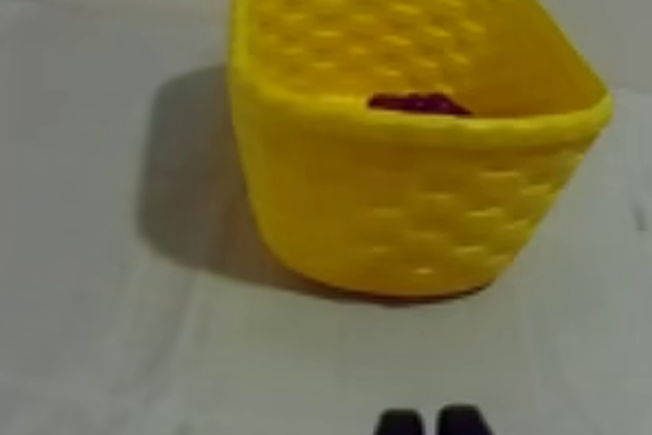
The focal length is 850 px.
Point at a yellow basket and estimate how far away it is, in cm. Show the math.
Pixel: (400, 198)
Edge pixels: (233, 107), (589, 143)
Apparent span = √((589 − 233)² + (143 − 107)²) = 358 px
Actual span ≈ 16.7 cm
Depth = focal length × actual span ÷ apparent span = 850 × 16.7 ÷ 358 = 39.7 cm
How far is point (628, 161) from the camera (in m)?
0.608
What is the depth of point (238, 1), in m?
0.429
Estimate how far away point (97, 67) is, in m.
0.588
